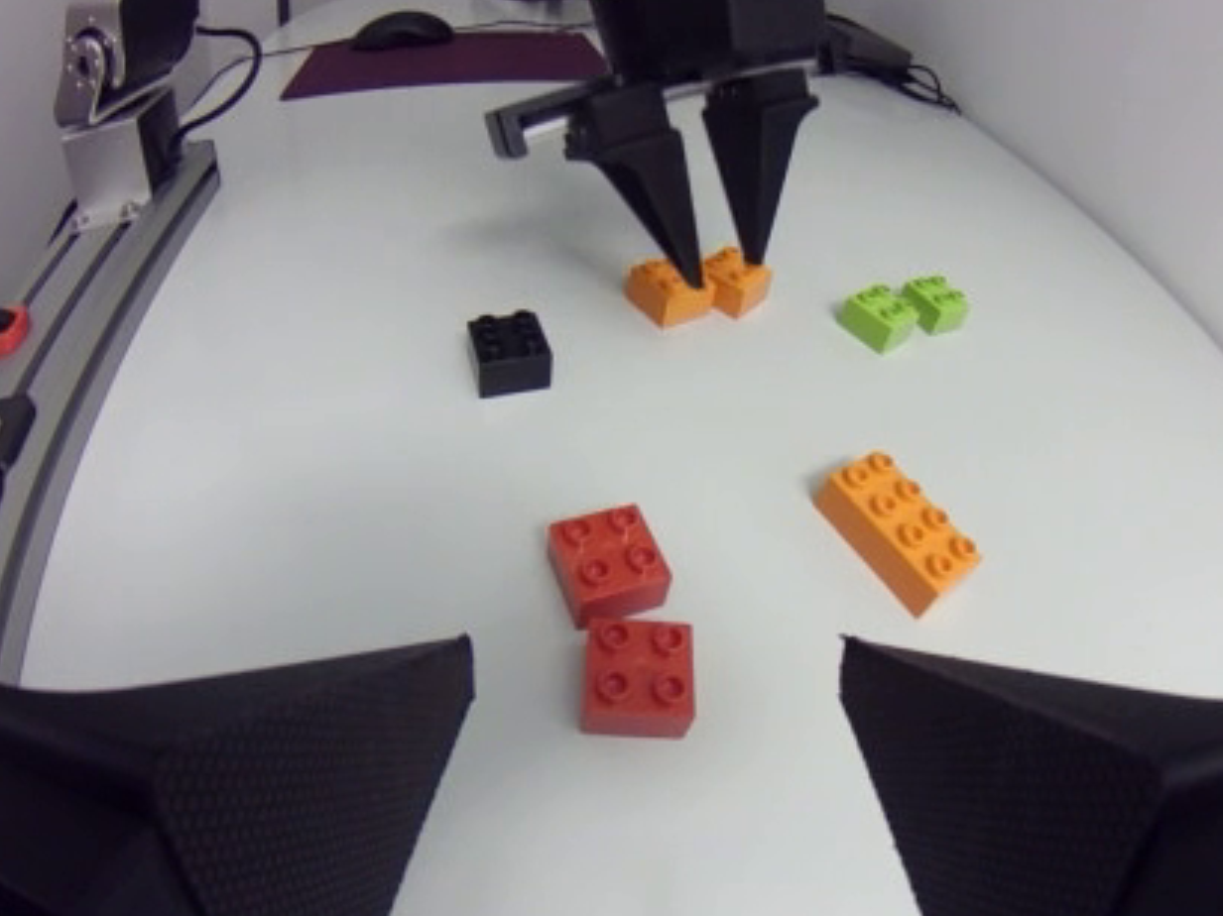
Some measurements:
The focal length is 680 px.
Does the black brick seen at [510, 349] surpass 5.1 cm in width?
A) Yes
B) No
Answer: B) No
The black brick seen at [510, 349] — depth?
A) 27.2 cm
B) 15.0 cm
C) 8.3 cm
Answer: A) 27.2 cm
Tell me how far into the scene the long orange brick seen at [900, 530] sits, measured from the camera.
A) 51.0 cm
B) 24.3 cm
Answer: B) 24.3 cm
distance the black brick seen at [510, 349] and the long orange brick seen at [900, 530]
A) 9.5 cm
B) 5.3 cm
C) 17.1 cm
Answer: C) 17.1 cm
